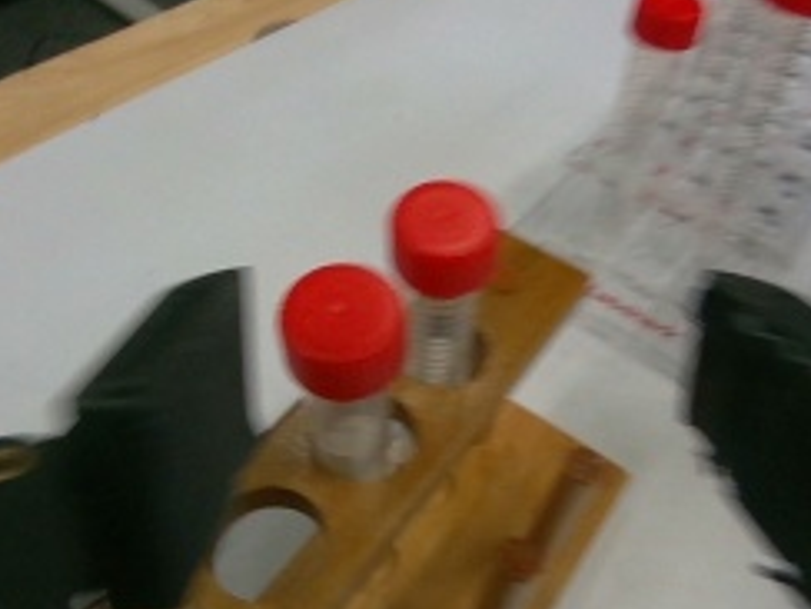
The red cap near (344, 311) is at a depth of 4.6 inches.
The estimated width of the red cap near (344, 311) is 0.7 inches.
